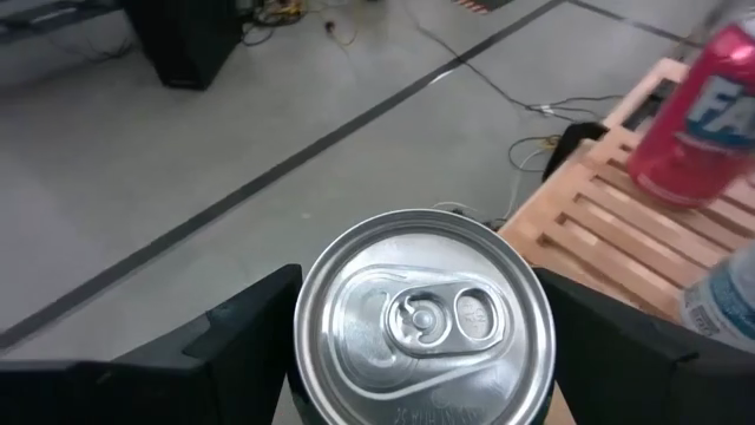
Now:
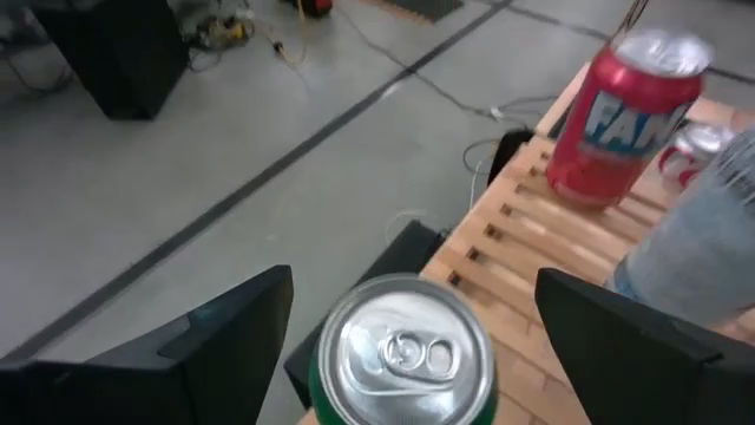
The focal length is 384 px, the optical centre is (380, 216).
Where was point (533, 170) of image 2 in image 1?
[612, 161]
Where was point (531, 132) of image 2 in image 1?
[597, 126]
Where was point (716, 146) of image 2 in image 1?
out of view
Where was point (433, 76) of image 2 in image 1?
[484, 67]
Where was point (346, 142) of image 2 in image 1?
[389, 127]
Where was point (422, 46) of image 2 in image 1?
[476, 35]
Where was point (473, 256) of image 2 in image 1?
[542, 242]
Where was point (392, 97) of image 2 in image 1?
[439, 85]
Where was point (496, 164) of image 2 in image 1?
[555, 157]
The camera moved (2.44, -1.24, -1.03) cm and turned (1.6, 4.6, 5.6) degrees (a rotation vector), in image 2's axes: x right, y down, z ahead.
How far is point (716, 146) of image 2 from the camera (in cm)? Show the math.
Same point in image 1: out of view, so can't triangulate
Depth ≈ 42.7 cm
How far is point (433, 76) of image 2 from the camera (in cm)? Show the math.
Same point in image 1: (484, 67)
Lens distortion: small
Without the rotation = (484, 67) rotated by (-1.6, -4.6, -5.6) degrees = (437, 74)
Disparity in x = 437 − 433 = 4 px, too small to triangulate
Depth ≈ 220.4 cm
